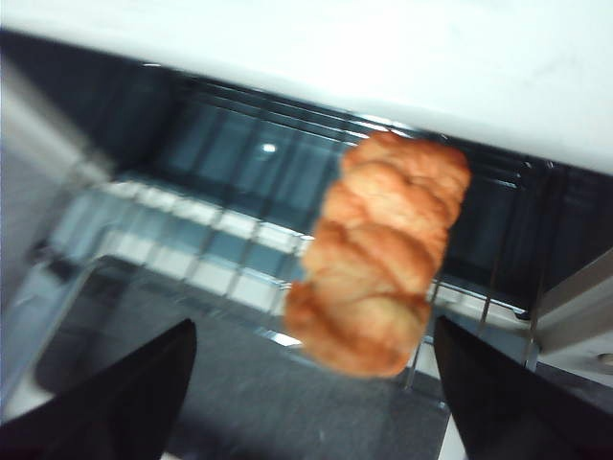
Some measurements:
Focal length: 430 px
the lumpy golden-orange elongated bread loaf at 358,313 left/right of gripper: right
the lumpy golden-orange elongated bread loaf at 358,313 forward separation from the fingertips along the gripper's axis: 1.3 inches
